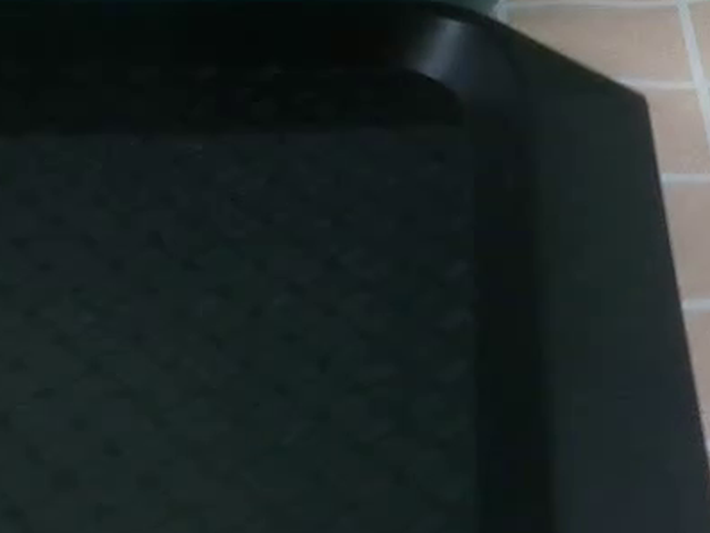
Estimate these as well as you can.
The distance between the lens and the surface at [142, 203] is three hundred fifty-two millimetres.
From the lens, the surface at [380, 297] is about three hundred twenty-five millimetres away.
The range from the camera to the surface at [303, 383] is three hundred nine millimetres.
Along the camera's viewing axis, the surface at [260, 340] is three hundred eighteen millimetres out.
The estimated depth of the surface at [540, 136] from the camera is three hundred thirty-nine millimetres.
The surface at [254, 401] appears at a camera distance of three hundred seven millimetres.
